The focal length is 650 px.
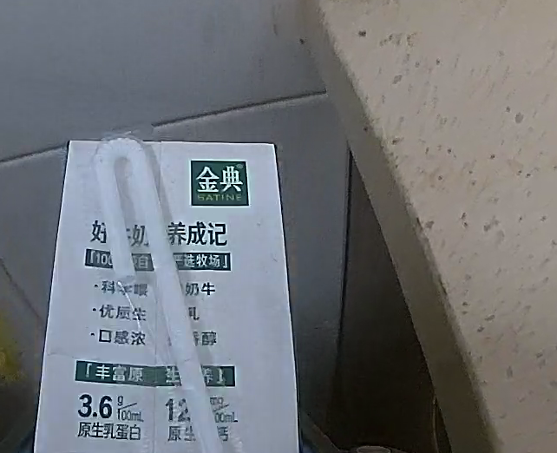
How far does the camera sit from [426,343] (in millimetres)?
197

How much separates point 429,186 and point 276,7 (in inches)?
5.27

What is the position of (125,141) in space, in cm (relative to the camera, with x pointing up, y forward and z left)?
(1.9, 14.2, 3.4)

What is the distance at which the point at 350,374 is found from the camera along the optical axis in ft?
1.785

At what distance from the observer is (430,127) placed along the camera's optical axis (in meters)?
0.213

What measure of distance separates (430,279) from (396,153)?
45 millimetres

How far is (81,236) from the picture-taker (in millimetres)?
129

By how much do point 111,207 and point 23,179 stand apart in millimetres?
230

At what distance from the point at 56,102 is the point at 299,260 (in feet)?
0.672

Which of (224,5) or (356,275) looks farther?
(356,275)

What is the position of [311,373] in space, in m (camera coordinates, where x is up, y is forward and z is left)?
(-0.133, 0.582, -0.031)

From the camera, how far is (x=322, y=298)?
1.594 feet

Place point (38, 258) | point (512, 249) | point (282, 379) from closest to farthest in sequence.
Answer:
point (282, 379) → point (512, 249) → point (38, 258)

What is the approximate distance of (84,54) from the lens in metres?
0.285

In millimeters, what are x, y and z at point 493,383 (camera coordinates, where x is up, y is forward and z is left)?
(-39, 159, -57)

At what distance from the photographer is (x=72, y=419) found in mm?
107

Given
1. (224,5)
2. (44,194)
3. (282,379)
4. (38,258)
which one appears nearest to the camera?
(282,379)

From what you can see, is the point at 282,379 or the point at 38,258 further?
the point at 38,258

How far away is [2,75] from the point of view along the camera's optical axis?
282mm

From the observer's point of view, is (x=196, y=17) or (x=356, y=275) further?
(x=356, y=275)

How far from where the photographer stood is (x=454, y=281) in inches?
7.00

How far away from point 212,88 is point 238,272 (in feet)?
0.674

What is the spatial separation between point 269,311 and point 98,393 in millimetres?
36
